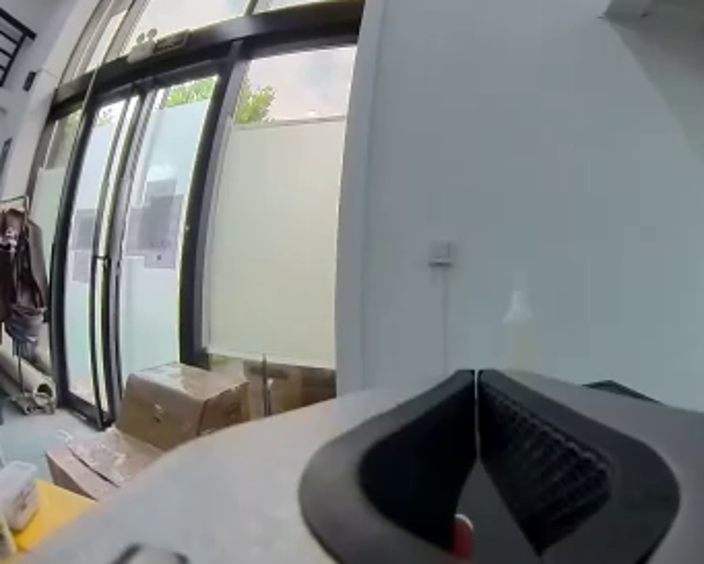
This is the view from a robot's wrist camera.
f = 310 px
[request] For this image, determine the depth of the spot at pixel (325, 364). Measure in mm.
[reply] approximately 1560 millimeters
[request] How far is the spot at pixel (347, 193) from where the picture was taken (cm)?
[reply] approximately 112.5 centimeters
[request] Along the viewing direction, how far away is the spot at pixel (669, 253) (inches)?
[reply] approximately 29.5 inches
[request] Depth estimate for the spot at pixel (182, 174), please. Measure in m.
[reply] approximately 1.859 meters
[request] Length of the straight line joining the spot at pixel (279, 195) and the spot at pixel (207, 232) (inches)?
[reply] approximately 18.9 inches
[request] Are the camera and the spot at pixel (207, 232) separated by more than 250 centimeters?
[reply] no
